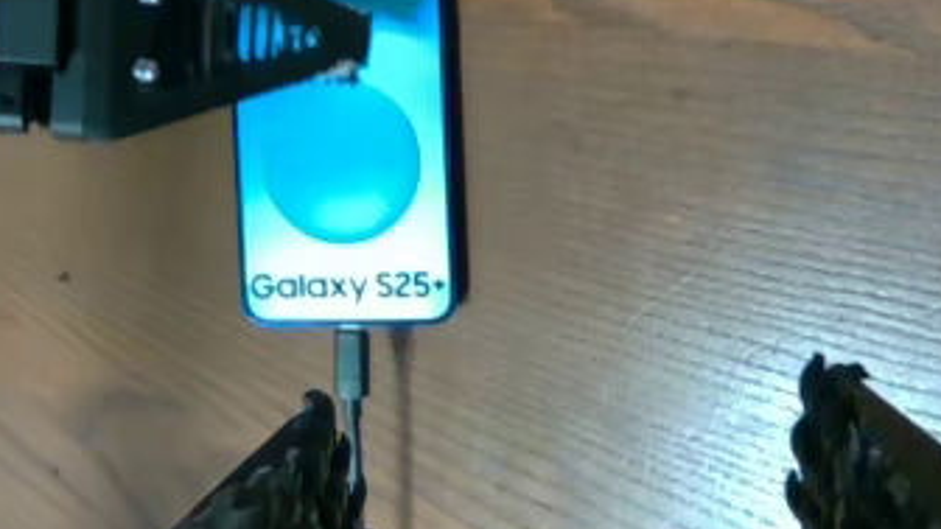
The depth of the phone is 30.5 cm.
The off-center distance of the phone from the gripper centerline is 6.7 cm to the left.
